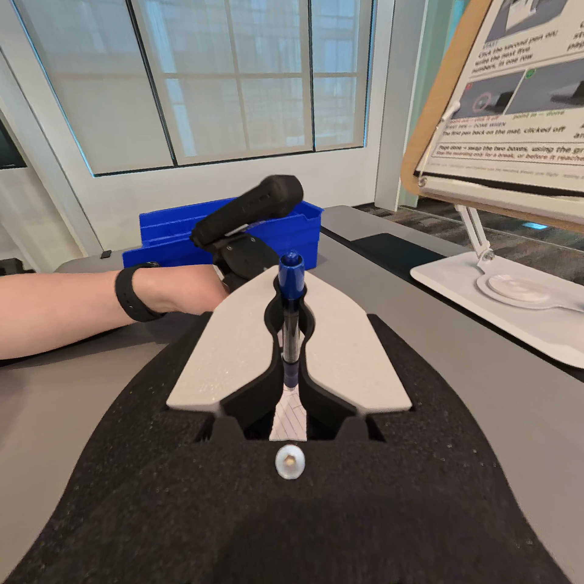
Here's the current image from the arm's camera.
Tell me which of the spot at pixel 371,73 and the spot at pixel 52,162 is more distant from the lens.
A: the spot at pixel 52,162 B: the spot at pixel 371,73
B
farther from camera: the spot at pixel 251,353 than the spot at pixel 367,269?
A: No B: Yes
A
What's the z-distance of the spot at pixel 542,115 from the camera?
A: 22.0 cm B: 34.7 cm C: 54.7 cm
A
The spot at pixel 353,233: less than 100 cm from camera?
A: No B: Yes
B
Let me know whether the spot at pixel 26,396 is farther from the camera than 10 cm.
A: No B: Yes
B
